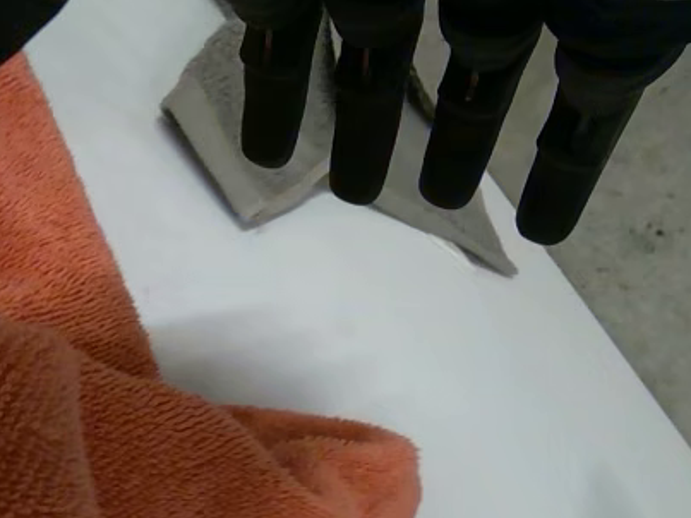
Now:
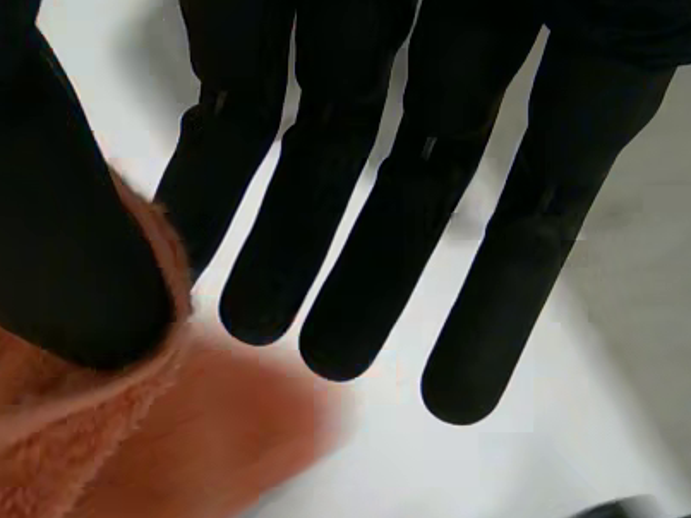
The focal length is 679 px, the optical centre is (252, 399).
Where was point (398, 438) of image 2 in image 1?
[466, 493]
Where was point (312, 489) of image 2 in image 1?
out of view
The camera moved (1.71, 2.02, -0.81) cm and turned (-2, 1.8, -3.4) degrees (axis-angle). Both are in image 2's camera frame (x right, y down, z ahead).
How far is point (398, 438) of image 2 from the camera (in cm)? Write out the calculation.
Same point in image 1: (466, 493)
Lens distortion: small
With the camera's turn undone = (466, 493) rotated by (2, -1.8, 3.4) degrees = (437, 480)
Disparity in y = 480 − 438 = 42 px
Pixels from centre = 480 − 399 = 81 px
Depth = (focal length × move down − pixels from centre × move ahead) ÷ disparity = (679 × 2.02 − 81 × (-0.81)) ÷ 42 = (1371.58 − (-65.61)) ÷ 42 = 1437.19 ÷ 42 = 34.2 cm
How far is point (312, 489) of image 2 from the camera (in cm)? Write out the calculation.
Same point in image 1: out of view, so can't triangulate
Depth by eye ≈ 28.1 cm
